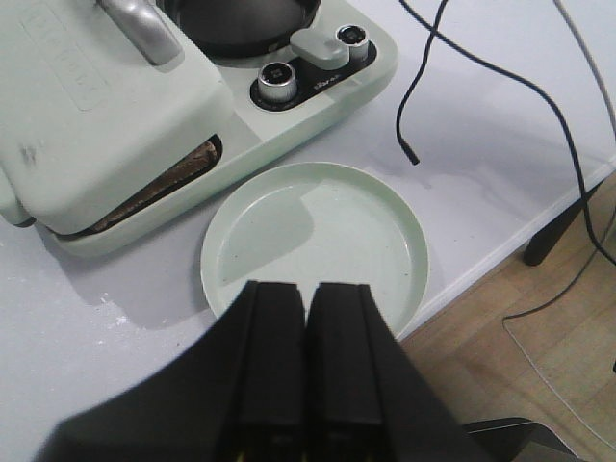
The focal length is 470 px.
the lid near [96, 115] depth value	332 millimeters
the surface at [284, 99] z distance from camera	410 millimeters
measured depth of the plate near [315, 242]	403 millimeters
